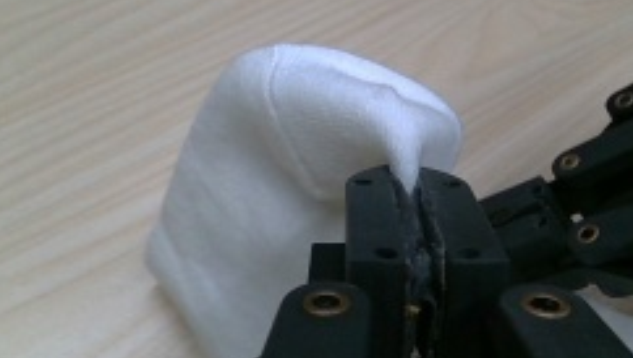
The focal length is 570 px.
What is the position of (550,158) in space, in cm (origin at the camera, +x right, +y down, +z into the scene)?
(9.3, -0.8, 21.9)

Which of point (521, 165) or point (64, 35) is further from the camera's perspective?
point (64, 35)

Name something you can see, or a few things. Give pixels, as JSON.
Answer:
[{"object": "white sock", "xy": [286, 176]}]

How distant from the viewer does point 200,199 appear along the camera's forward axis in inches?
5.04

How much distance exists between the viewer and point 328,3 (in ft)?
0.887

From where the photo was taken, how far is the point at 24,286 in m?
0.171

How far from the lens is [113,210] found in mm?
190

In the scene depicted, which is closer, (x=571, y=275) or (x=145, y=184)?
(x=571, y=275)

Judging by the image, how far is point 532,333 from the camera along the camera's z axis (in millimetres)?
60

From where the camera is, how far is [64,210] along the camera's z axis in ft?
0.620

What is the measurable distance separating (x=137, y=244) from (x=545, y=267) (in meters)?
0.122

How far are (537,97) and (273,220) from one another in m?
0.170

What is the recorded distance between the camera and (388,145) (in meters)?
0.097

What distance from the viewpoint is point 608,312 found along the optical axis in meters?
0.178

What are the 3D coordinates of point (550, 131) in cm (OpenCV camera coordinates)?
(9.7, -1.9, 22.8)

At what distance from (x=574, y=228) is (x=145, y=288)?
12.2 cm

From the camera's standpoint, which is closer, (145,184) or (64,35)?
(145,184)

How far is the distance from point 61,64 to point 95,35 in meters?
0.021
